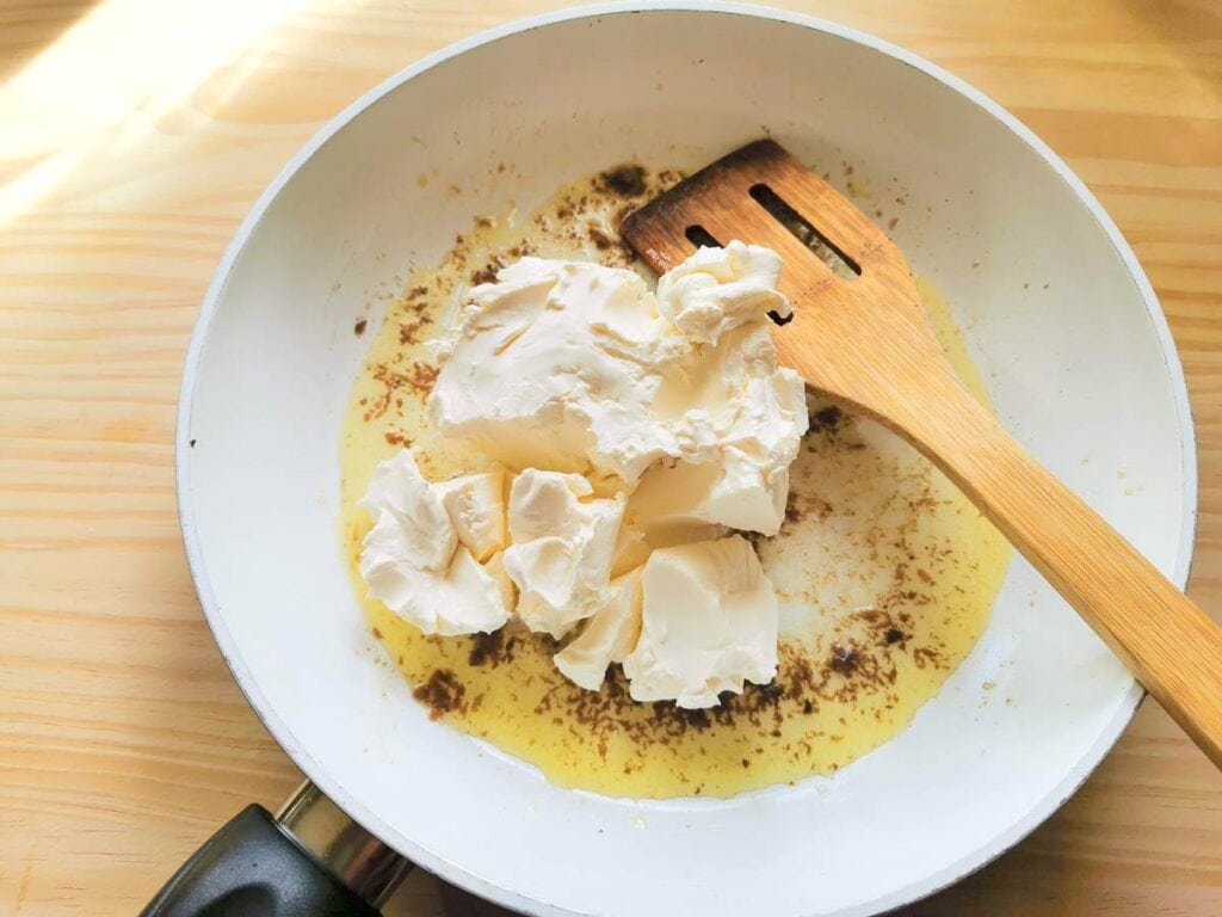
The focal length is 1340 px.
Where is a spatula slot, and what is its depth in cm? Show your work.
Position in the image: (806, 233)
Endpoints: (752, 186), (858, 276)
Span in the image = √((858 − 752)² + (276 − 186)²) = 139 px
True span ≈ 4.1 cm
Distance from the camera = focal length × true span ÷ span in the image = 1340 × 4.1 ÷ 139 = 39.5 cm
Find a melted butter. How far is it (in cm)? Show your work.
Position in the image: (825, 570)
Endpoints: (346, 418), (943, 677)
Span in the image = √((943 − 346)² + (677 − 418)²) = 651 px
True span ≈ 17.6 cm
Distance from the camera = focal length × true span ÷ span in the image = 1340 × 17.6 ÷ 651 = 36.2 cm
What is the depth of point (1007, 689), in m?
0.35
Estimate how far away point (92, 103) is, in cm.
41.0
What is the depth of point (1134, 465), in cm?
35.0
